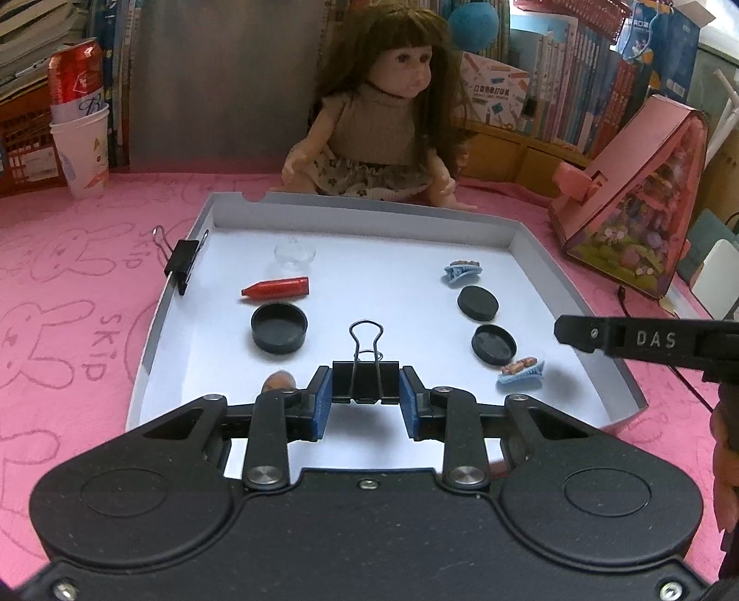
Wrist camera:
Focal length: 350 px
Q1. Suppose a person claims the seated doll is farther from the lens than the red crayon. Is that person right or wrong?
A1. right

Q2. Scanning this photo from bottom to top, which of the upturned black lid or the seated doll do you reach last?
A2. the seated doll

